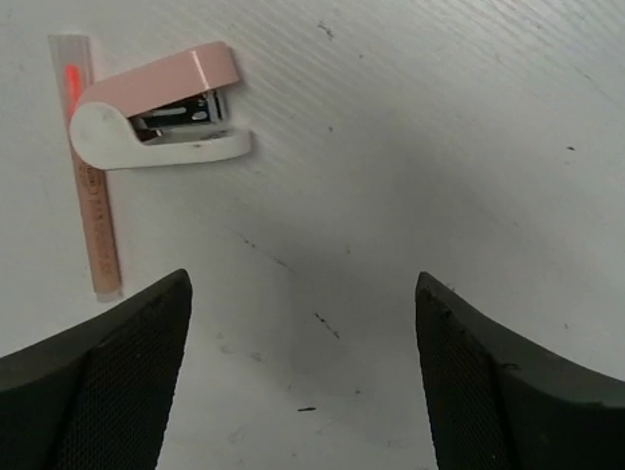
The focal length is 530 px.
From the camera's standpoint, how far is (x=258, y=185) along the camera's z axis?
0.22m

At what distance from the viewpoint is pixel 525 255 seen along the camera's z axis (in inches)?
8.26

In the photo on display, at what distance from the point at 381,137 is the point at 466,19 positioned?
52 millimetres

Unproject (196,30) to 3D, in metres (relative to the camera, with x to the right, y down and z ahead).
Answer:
(-0.045, -0.079, 0.202)

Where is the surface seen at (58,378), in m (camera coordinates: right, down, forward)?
(-0.037, 0.021, 0.078)

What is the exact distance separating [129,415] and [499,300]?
0.16m

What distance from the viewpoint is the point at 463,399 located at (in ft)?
0.32

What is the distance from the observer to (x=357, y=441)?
0.859 ft

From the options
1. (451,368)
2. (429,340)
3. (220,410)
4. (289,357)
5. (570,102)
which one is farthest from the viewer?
(220,410)

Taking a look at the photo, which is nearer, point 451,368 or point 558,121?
point 451,368

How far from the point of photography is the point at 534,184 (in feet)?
0.65

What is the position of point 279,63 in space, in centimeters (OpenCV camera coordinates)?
(-1.3, -6.6, 20.1)

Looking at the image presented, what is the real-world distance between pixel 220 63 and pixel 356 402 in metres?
0.17

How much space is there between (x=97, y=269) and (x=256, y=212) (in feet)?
0.27

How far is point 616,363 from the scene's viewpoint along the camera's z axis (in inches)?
8.64

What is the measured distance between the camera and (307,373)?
0.25m

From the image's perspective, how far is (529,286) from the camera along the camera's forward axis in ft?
0.70

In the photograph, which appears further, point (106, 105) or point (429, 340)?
point (106, 105)

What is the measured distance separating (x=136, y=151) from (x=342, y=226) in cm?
8.7

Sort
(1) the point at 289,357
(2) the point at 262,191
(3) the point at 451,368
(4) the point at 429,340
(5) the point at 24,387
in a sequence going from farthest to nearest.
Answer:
(1) the point at 289,357, (2) the point at 262,191, (4) the point at 429,340, (3) the point at 451,368, (5) the point at 24,387

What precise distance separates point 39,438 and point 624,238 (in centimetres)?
20.5

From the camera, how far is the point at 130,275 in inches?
9.86
